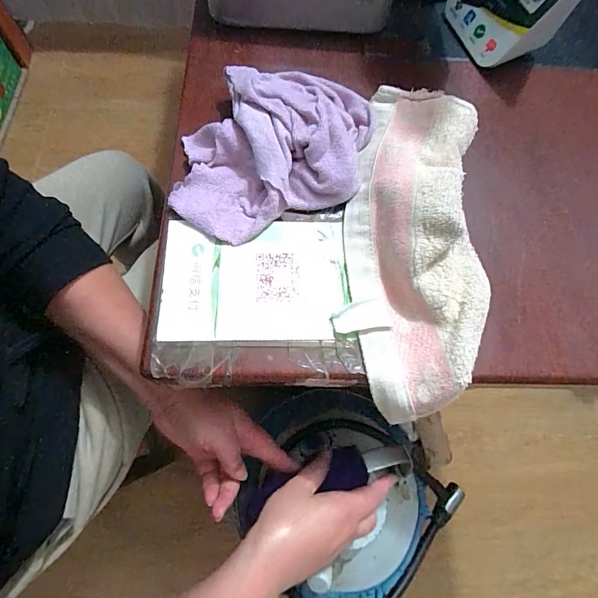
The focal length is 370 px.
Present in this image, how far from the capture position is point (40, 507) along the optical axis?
1.173 ft

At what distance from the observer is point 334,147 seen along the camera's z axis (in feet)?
0.980

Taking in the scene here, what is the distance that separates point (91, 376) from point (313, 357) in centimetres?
27.0

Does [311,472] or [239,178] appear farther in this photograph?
[311,472]

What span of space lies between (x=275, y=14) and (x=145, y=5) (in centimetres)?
95.4

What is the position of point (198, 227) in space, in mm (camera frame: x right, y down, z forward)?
(-83, -60, 298)

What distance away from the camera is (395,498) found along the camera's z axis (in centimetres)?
53.0

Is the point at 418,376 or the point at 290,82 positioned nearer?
the point at 418,376

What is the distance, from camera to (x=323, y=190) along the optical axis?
0.308 m

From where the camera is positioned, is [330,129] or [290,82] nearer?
[330,129]

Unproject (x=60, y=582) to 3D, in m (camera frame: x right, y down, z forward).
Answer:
(-0.475, 0.555, 0.776)

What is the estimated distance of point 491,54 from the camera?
0.380 meters

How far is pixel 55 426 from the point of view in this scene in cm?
37.3

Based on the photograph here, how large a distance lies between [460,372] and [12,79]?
1553 mm

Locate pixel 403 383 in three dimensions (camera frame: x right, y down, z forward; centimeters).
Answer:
(7.4, 5.9, 28.4)

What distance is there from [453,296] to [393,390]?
8.1 centimetres

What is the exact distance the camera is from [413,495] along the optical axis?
1.824ft

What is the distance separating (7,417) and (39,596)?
2.098ft

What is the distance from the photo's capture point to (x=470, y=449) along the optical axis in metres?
0.997

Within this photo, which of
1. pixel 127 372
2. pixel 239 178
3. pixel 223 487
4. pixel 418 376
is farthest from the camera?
pixel 223 487

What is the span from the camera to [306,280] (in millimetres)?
301

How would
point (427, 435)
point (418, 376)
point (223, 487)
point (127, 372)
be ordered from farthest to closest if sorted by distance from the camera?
point (427, 435) → point (223, 487) → point (127, 372) → point (418, 376)

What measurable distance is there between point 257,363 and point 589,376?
9.88 inches
